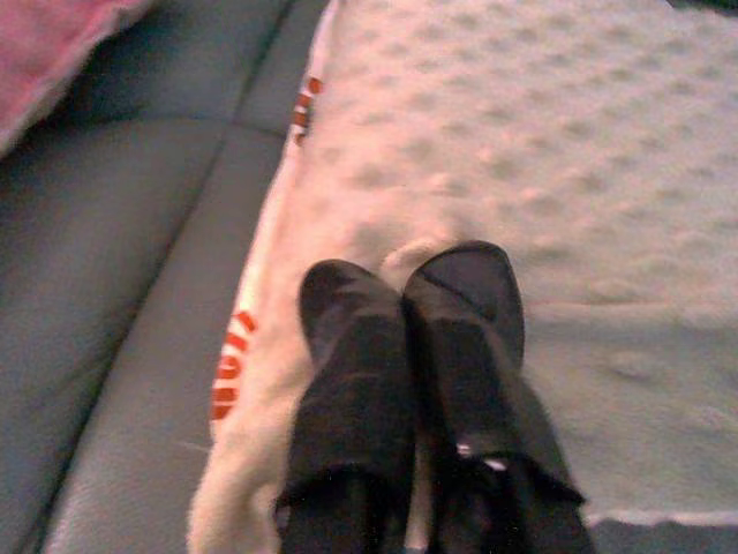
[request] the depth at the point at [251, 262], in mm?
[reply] In camera coordinates, the point at [251, 262] has a depth of 141 mm.
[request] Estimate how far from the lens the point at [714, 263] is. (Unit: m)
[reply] Seen from the camera, the point at [714, 263] lies at a depth of 0.123 m.
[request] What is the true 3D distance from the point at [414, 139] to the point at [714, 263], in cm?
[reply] The distance of the point at [414, 139] from the point at [714, 263] is about 8.8 cm.
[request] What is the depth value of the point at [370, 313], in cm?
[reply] The camera is separated from the point at [370, 313] by 7.3 cm.
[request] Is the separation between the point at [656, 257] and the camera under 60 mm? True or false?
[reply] false
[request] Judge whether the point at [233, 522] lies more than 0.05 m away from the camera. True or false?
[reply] true
